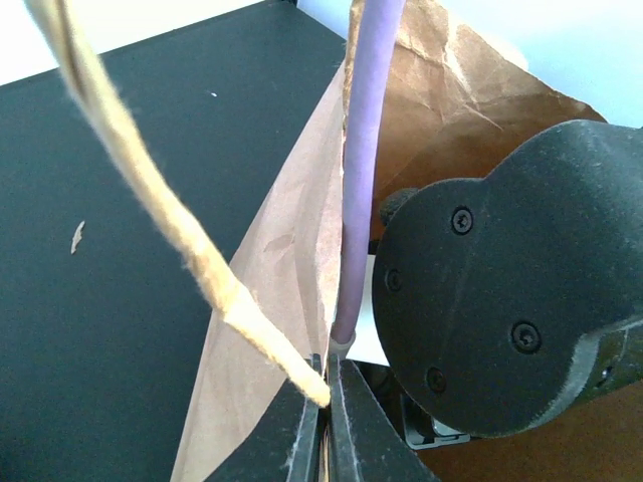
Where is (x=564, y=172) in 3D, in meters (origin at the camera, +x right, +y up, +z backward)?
(0.042, 0.013, -0.068)

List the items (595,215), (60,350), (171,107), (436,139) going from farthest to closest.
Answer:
(171,107) > (60,350) > (436,139) > (595,215)

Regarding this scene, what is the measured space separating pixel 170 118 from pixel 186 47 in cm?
17.0

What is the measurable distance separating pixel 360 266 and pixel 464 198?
0.102ft

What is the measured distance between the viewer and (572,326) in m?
0.067

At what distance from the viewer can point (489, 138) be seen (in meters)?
0.178

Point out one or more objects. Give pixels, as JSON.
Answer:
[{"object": "pale twine handle", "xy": [151, 201]}]

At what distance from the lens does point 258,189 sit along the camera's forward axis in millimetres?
491

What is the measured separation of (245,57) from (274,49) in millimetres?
61

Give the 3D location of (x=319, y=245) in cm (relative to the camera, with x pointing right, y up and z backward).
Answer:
(-0.1, 0.0, -10.6)

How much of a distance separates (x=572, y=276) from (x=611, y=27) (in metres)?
0.658

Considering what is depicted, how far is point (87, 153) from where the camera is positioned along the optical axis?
0.463m

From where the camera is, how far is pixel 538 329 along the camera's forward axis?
0.072m

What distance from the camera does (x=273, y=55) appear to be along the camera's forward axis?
25.84 inches

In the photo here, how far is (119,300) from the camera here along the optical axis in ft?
1.241

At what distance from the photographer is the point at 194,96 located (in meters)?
0.559

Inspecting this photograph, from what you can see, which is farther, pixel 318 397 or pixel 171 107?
pixel 171 107
